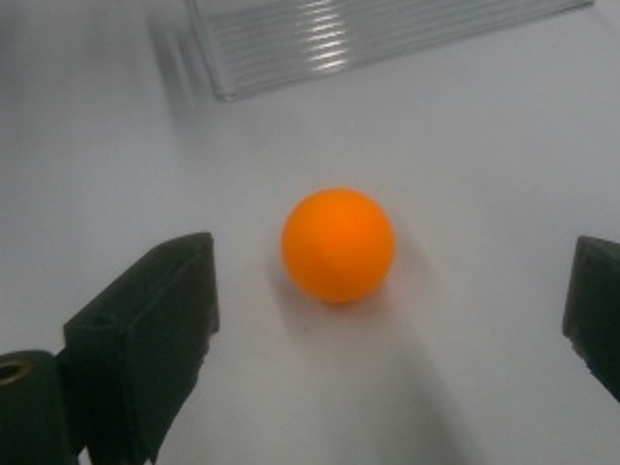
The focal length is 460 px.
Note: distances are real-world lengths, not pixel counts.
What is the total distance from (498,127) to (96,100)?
0.220 meters

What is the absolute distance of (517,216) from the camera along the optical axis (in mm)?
189

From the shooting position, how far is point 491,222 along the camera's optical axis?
18.9cm

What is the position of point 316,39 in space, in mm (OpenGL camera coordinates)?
(4, 121, -285)

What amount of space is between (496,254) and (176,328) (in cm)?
14.0

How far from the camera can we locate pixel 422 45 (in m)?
0.270

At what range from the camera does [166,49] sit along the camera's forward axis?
293 mm

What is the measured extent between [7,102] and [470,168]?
258 mm

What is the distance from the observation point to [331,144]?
22.7cm

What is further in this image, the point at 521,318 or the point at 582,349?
the point at 521,318

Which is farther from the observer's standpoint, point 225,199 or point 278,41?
point 278,41

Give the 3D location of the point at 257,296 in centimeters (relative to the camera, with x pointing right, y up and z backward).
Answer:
(-2.0, -2.5, -18.0)

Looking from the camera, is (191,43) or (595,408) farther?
(191,43)

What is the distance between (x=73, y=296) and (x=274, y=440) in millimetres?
100

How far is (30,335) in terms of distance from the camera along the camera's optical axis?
0.593ft

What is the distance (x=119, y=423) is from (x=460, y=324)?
126 millimetres

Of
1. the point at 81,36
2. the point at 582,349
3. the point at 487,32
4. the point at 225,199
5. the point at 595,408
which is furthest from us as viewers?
the point at 81,36

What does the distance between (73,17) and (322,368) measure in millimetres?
306

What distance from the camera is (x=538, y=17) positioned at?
0.899ft

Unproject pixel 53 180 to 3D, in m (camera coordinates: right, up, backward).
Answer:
(-0.123, 0.025, -0.231)

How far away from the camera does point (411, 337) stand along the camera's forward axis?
16.3 centimetres

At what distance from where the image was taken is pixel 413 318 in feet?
0.550

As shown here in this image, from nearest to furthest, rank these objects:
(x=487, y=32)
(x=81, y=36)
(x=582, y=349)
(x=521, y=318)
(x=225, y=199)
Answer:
1. (x=582, y=349)
2. (x=521, y=318)
3. (x=225, y=199)
4. (x=487, y=32)
5. (x=81, y=36)
